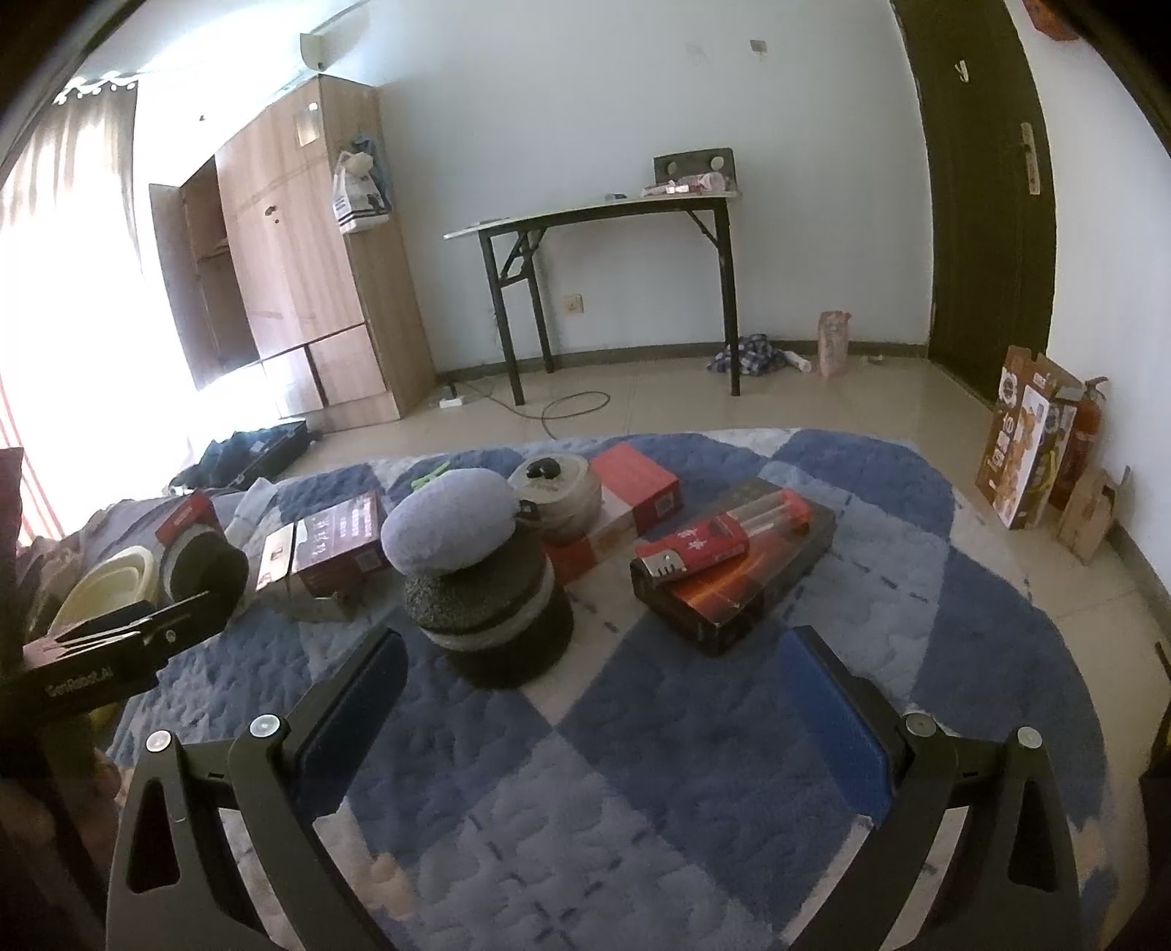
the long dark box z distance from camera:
18 centimeters
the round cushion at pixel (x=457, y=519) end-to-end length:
6 centimeters
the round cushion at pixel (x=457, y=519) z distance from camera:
18 centimeters
